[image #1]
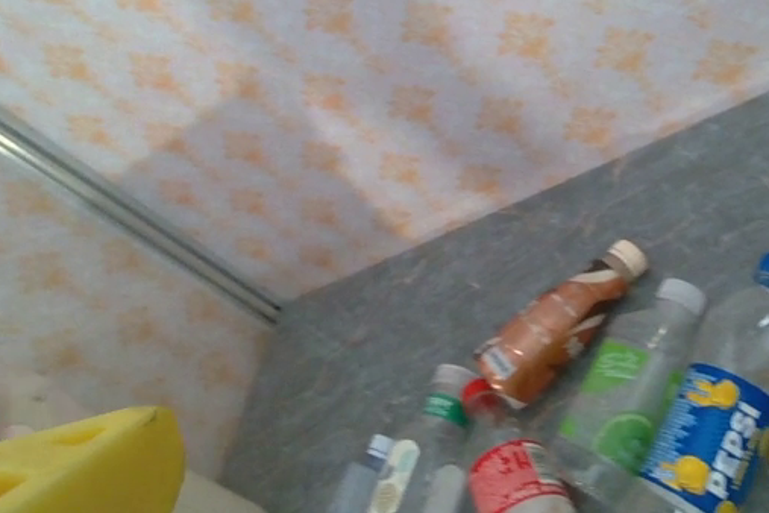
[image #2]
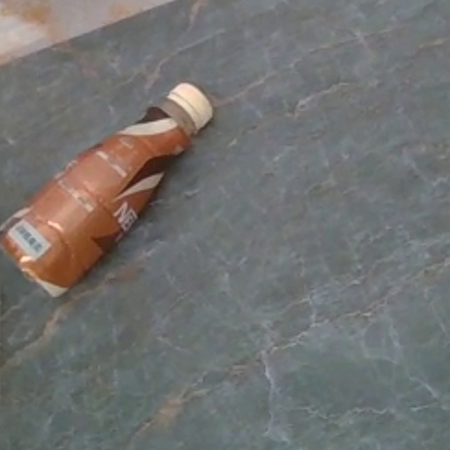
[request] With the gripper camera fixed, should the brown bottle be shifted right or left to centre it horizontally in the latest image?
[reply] Right
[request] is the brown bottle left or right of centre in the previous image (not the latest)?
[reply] Right
